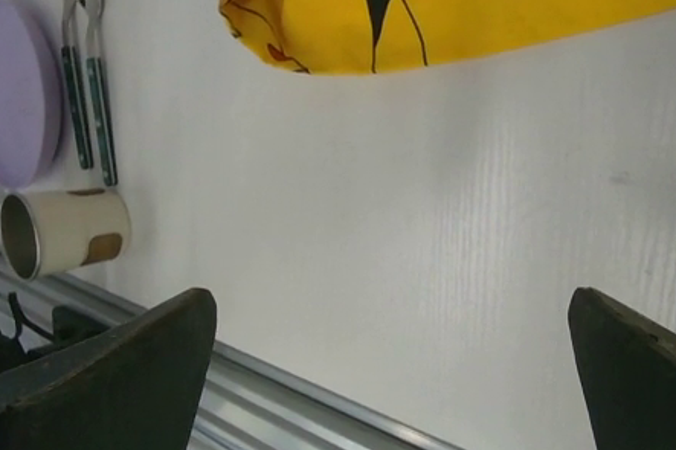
I want to know how far the paper cup is from the camera. Reply in plain English.
The range from the camera to the paper cup is 49.5 centimeters.
You're trying to reach the paper cup. Move left or right? Reply in plain English.
Measured against the claw, the paper cup lies left.
